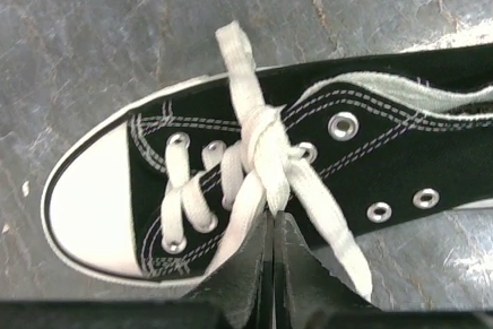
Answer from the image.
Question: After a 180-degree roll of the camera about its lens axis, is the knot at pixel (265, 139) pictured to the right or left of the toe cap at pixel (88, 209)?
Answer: Left

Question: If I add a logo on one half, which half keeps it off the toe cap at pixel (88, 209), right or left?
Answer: Right

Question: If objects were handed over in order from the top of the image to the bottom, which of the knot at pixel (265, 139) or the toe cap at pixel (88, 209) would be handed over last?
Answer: The toe cap

